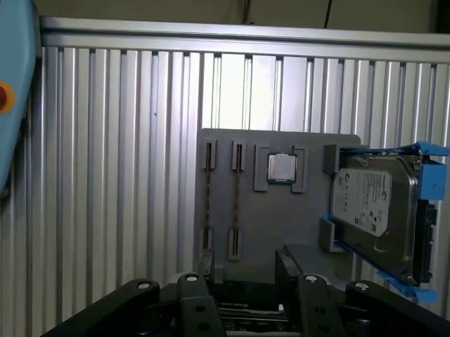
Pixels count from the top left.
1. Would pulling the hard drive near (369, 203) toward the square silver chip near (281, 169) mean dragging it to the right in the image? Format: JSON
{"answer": "no"}
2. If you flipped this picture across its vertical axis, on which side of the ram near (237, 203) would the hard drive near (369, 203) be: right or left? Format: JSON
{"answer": "left"}
